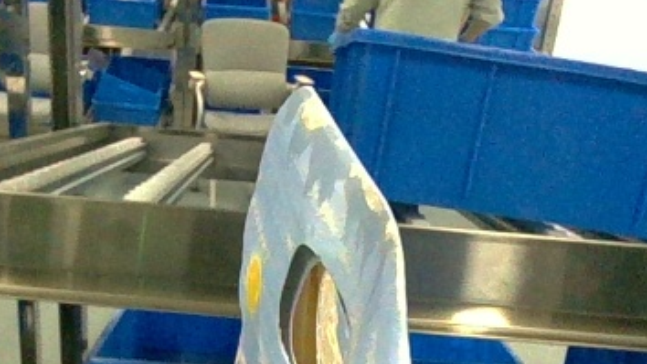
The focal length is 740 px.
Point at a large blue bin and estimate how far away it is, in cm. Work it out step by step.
Location: (527, 136)
Opposite edges: (547, 220), (572, 63)
Span in pixels = sqrt((572 - 547)^2 + (220 - 63)^2) = 159 px
Physical span ≈ 16.5 cm
Depth = focal length * physical span / span in pixels = 740 * 16.5 / 159 = 76.8 cm
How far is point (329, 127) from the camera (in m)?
0.12
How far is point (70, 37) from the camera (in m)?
1.27
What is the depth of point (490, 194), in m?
0.78
